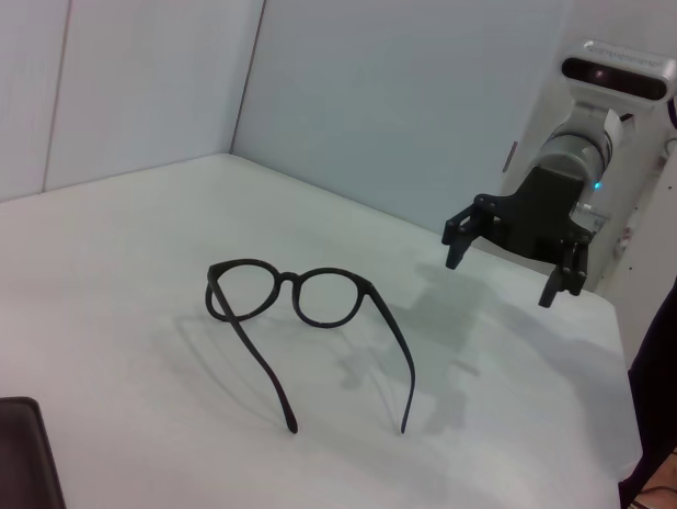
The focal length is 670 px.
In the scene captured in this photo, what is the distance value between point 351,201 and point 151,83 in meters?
0.331

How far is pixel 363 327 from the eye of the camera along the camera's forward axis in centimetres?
60.0

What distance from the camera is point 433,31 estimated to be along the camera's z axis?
0.887 meters

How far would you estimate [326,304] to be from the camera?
62.2 cm

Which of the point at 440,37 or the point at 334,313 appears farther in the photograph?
the point at 440,37

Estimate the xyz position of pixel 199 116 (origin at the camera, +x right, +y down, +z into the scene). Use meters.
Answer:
(-0.185, -0.184, 0.894)

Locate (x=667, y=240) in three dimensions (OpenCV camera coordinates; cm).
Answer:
(88.1, -3.7, 180.7)

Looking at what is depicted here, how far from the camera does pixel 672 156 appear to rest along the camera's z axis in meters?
1.767

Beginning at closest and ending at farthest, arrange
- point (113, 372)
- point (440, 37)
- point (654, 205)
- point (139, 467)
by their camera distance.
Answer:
point (139, 467), point (113, 372), point (440, 37), point (654, 205)

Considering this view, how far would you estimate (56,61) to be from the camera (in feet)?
1.979

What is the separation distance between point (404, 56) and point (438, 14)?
0.067 meters

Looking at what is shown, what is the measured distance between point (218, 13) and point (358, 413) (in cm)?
57.5

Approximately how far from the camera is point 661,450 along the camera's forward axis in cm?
121.8

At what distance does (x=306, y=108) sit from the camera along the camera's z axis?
0.968 m

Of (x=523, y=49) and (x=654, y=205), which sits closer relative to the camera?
(x=523, y=49)

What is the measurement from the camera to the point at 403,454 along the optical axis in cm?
44.4

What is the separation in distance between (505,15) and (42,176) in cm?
58.3

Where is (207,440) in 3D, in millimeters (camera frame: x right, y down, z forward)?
(-78, 111, 400)

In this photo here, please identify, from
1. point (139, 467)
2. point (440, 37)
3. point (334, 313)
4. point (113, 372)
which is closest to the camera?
point (139, 467)

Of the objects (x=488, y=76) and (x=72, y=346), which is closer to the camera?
(x=72, y=346)

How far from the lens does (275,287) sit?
542 millimetres

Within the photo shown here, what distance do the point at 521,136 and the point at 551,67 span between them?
0.093 meters

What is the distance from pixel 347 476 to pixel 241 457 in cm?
6.6
